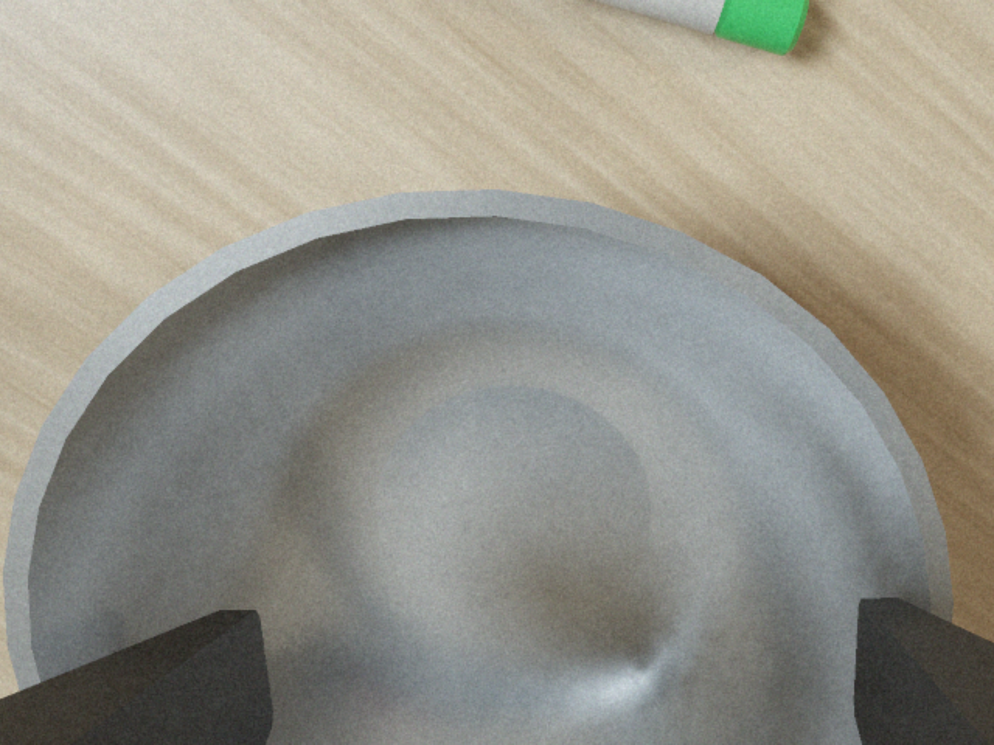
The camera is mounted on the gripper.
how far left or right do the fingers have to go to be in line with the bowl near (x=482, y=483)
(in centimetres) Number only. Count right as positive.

-1.6

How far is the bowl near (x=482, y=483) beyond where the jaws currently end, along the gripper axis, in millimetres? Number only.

42

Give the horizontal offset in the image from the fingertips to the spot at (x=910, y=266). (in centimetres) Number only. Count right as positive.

5.6

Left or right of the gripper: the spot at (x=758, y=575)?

right

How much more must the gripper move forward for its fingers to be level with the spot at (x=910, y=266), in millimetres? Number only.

46

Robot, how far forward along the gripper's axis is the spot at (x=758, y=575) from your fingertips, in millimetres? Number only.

36

